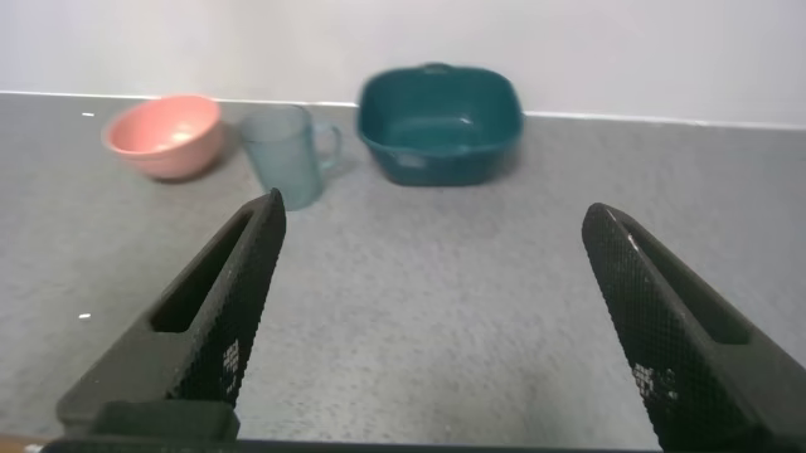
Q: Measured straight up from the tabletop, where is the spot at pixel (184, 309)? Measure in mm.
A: 288
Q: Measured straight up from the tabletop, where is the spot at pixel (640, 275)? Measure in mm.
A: 280
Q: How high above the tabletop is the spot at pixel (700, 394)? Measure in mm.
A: 282
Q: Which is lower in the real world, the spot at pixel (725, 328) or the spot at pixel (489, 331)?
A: spot at pixel (489, 331)
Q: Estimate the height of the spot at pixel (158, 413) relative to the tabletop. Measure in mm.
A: 296
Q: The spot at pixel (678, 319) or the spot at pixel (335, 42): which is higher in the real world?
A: spot at pixel (678, 319)
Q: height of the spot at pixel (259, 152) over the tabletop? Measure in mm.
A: 94
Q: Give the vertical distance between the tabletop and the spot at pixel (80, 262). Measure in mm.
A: 0
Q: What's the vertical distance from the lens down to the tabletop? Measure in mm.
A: 358
